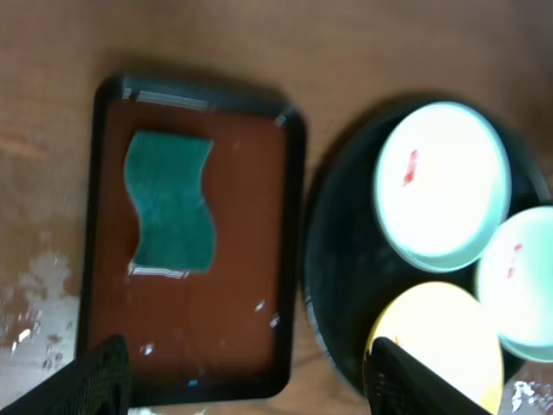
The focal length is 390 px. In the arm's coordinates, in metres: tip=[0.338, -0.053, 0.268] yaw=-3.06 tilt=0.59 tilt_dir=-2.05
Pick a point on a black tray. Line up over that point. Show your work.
Black tray: at (357, 276)
Where the gripper would land: (148, 265)
Gap right in the picture: about 0.225 m
Gap up in the picture: about -0.019 m
Picture right, in the arm's axes = (cos(yaw), sin(yaw)) = (cos(-3.06), sin(-3.06)) = (-0.997, -0.082)
Picture up, in the arm's axes = (-sin(yaw), cos(yaw)) = (0.082, -0.997)
Move = gap right * picture right + gap up * picture up = 0.225 * (-0.997, -0.082) + (-0.019) * (0.082, -0.997) = (-0.226, 0.000) m
New position = tip + move = (0.338, -0.053) + (-0.226, 0.000) = (0.112, -0.053) m
Length of the move = sqrt((-0.226)^2 + 0.000^2) = 0.226 m
Lined up already (within 0.02 m)? 0.226 >= 0.02, so no
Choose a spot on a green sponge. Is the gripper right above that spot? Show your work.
Green sponge: at (166, 157)
Where the gripper would land: (148, 265)
Gap right in the picture: about 0.013 m
Gap up in the picture: about 0.091 m
Picture right, in the arm's axes = (cos(yaw), sin(yaw)) = (cos(-3.06), sin(-3.06)) = (-0.997, -0.082)
Picture up, in the arm's axes = (-sin(yaw), cos(yaw)) = (0.082, -0.997)
Move = gap right * picture right + gap up * picture up = 0.013 * (-0.997, -0.082) + 0.091 * (0.082, -0.997) = (-0.005, -0.092) m
New position = tip + move = (0.338, -0.053) + (-0.005, -0.092) = (0.333, -0.145) m
Length of the move = sqrt((-0.005)^2 + (-0.092)^2) = 0.092 m
Lined up (within 0.02 m)? 0.092 >= 0.02, so no
